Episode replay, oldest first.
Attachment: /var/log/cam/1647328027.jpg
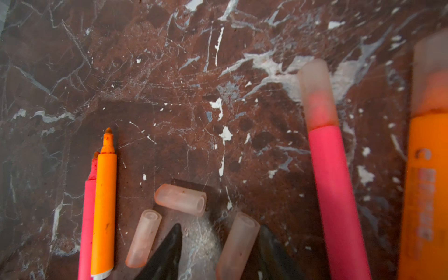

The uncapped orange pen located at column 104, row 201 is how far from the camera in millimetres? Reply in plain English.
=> The z-distance from the camera to the uncapped orange pen located at column 104, row 201 is 140 mm.
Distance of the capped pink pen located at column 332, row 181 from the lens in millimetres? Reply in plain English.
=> In this image, the depth of the capped pink pen located at column 332, row 181 is roughly 78 mm.
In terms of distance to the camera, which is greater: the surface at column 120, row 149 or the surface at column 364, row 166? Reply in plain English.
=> Of the two, the surface at column 120, row 149 and the surface at column 364, row 166, the farther is the surface at column 120, row 149.
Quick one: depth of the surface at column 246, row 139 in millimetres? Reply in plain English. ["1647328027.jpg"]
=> The depth of the surface at column 246, row 139 is 110 mm.
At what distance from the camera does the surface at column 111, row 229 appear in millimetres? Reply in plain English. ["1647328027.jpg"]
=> Relative to the camera, the surface at column 111, row 229 sits at a depth of 139 mm.
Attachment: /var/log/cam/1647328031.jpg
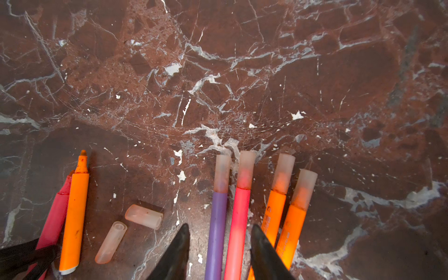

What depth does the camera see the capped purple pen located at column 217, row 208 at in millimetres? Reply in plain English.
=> From the viewpoint of this photo, the capped purple pen located at column 217, row 208 is 157 mm away.
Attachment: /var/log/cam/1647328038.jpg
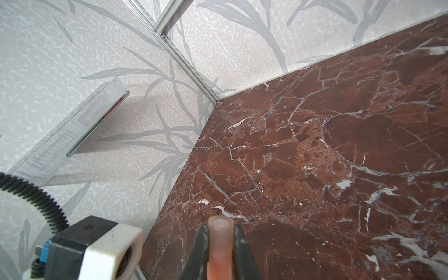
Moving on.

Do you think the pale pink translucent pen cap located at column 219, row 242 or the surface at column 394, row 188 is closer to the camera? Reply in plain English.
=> Between the pale pink translucent pen cap located at column 219, row 242 and the surface at column 394, row 188, the one closer to the camera is the pale pink translucent pen cap located at column 219, row 242.
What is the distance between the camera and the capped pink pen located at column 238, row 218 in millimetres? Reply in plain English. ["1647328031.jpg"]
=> The z-distance from the camera to the capped pink pen located at column 238, row 218 is 152 mm.
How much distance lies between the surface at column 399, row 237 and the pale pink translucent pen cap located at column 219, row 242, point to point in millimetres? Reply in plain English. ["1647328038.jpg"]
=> The surface at column 399, row 237 and the pale pink translucent pen cap located at column 219, row 242 are 267 mm apart.
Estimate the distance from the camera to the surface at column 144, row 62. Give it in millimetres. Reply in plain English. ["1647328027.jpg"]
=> Looking through the camera, the surface at column 144, row 62 is about 163 mm away.
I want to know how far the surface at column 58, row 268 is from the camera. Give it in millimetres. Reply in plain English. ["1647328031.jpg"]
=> The surface at column 58, row 268 is at a depth of 180 mm.
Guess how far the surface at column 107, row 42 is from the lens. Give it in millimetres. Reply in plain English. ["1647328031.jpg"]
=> From where the picture was taken, the surface at column 107, row 42 is about 215 mm away.
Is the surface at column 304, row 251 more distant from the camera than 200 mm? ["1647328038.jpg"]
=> Yes.
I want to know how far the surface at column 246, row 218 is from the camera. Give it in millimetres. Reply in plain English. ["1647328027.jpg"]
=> Looking through the camera, the surface at column 246, row 218 is about 103 mm away.
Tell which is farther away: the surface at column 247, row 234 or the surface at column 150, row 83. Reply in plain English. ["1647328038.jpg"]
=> Between the surface at column 247, row 234 and the surface at column 150, row 83, the greater distance from the camera belongs to the surface at column 150, row 83.
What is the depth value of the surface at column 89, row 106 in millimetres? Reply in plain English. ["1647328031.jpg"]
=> The surface at column 89, row 106 appears at a camera distance of 204 mm.
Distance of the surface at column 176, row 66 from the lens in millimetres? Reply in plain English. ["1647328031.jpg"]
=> Seen from the camera, the surface at column 176, row 66 lies at a depth of 197 mm.
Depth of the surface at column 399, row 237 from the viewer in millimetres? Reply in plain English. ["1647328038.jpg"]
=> The distance between the camera and the surface at column 399, row 237 comes out to 201 mm.
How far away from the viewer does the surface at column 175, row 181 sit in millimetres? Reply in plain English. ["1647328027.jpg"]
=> Relative to the camera, the surface at column 175, row 181 sits at a depth of 128 mm.
